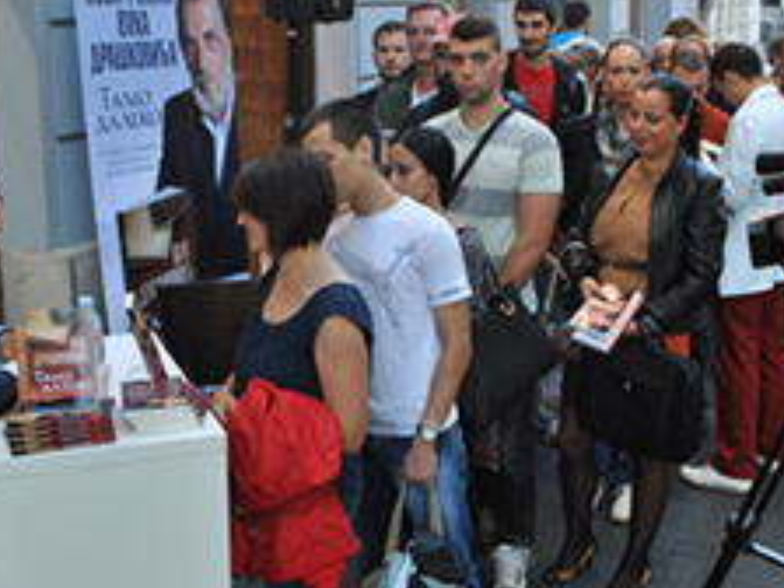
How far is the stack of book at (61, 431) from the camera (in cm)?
266.8
